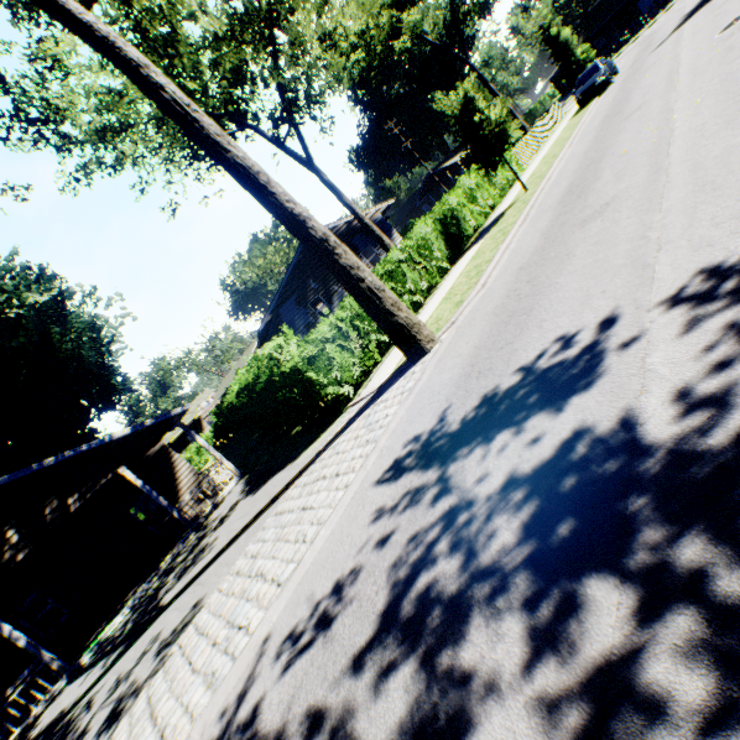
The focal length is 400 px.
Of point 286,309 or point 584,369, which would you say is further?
point 286,309

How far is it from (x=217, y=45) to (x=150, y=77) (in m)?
17.1

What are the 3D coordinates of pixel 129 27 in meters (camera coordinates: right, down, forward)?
(-7.65, -10.89, 12.63)

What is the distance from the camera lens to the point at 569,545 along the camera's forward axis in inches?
113

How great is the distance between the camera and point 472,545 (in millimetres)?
3603

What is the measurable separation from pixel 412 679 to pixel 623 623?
1.63m

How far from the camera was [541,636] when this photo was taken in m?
2.54

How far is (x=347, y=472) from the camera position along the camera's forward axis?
7431 mm

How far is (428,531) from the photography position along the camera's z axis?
423cm

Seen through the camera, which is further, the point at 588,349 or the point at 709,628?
the point at 588,349

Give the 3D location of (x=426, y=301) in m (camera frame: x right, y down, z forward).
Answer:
(2.18, -2.64, 15.23)

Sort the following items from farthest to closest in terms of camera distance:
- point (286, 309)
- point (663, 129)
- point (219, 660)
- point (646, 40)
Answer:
1. point (646, 40)
2. point (286, 309)
3. point (663, 129)
4. point (219, 660)

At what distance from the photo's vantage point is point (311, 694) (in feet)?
12.1

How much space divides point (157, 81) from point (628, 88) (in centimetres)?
1959

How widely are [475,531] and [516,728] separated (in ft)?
5.07

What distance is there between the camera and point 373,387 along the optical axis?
420 inches

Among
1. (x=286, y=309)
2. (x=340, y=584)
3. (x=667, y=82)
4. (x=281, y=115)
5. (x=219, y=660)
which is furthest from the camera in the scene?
(x=286, y=309)

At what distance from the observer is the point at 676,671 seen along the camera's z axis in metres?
1.93

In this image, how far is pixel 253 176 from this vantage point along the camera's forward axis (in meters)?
8.53

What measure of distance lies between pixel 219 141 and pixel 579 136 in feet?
54.2

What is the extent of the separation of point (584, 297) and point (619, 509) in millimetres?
3673

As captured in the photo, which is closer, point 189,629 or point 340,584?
point 340,584

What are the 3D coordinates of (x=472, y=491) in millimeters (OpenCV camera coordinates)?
(1083, 1290, 4183)
